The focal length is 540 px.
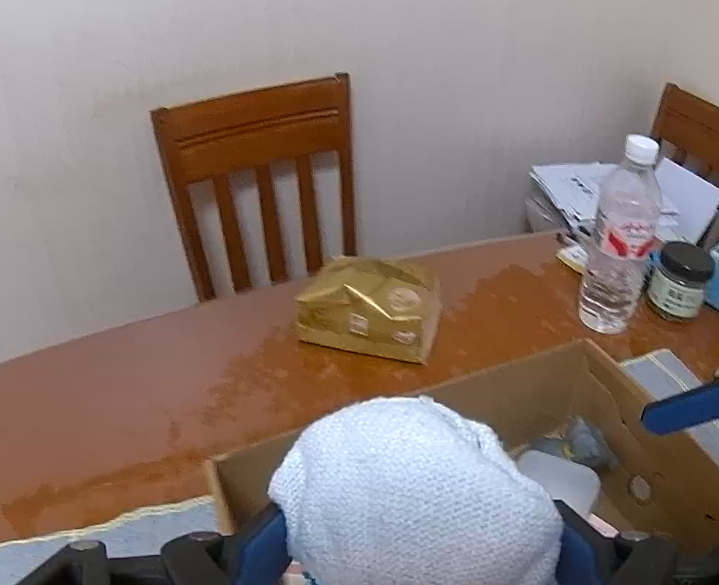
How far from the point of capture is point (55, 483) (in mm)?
409

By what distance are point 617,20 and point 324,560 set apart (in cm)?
139.8

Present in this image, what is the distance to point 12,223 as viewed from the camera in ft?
3.014

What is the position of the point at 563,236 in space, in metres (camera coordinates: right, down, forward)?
(0.279, -0.083, 0.715)

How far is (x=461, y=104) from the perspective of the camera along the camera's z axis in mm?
1142

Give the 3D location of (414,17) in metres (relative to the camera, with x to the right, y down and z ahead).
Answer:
(0.094, -0.562, 1.003)

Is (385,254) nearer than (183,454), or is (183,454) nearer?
(183,454)

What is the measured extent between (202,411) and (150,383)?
0.242 ft

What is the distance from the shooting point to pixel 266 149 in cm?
100.5

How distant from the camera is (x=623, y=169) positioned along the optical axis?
1.534ft

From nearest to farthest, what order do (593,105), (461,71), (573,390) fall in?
(573,390), (461,71), (593,105)

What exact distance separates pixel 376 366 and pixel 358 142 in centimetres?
71.3

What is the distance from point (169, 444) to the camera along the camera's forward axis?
1.465 ft

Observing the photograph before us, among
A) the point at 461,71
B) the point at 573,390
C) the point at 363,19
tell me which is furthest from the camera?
the point at 461,71

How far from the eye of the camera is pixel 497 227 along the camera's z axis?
4.444 feet

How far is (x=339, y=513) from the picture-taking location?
112 millimetres

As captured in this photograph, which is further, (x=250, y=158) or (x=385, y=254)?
(x=385, y=254)

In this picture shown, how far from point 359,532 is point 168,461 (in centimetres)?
37.3

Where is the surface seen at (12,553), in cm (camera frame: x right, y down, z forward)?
(-29.7, 19.7, 34.5)

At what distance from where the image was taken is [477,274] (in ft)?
2.131

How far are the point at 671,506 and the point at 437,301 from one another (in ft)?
1.005

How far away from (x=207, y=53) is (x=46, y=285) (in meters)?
0.562

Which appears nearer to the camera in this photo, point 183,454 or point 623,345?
point 183,454
